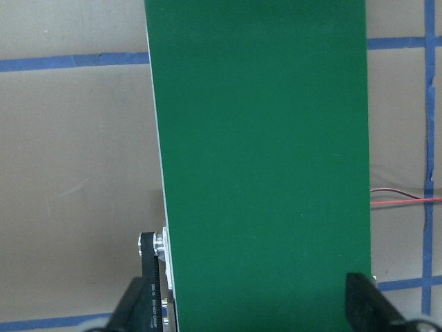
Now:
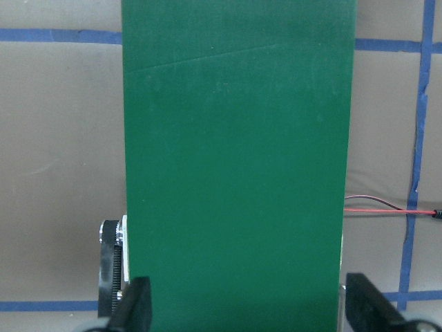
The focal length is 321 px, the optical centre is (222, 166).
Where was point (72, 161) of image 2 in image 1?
[102, 179]
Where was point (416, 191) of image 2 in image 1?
[431, 179]
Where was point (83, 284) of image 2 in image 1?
[121, 296]
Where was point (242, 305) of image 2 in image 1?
[281, 302]
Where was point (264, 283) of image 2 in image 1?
[300, 280]
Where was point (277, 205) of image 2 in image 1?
[307, 205]
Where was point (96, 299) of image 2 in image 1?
hidden
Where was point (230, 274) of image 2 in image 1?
[267, 274]
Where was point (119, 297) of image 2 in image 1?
[163, 305]
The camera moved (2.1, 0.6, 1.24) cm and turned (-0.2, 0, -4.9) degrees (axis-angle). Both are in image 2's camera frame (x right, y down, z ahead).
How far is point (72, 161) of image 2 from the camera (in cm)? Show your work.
In image 1: (102, 179)
Lens distortion: small
With the camera's turn undone = (102, 179) rotated by (0.2, 0, 4.9) degrees = (101, 168)
Parallax in x = 101 - 72 = 29 px
Pixels from centre = 101 - 222 = -121 px
Depth = (focal length * move right - pixels from centre * move ahead) / parallax = (321 * 2.1 - (-121) * 1.24) / 29 = (674.1 - (-150.04)) / 29 = 824.14 / 29 = 28.4 cm
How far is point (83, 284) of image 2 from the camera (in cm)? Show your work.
In image 1: (121, 296)
Lens distortion: small
With the camera's turn undone = (121, 296) rotated by (0.2, 0, 4.9) degrees = (110, 286)
Parallax in x = 110 - 83 = 27 px
Pixels from centre = 110 - 222 = -112 px
Depth = (focal length * move right - pixels from centre * move ahead) / parallax = (321 * 2.1 - (-112) * 1.24) / 27 = (674.1 - (-138.88)) / 27 = 812.98 / 27 = 30.1 cm
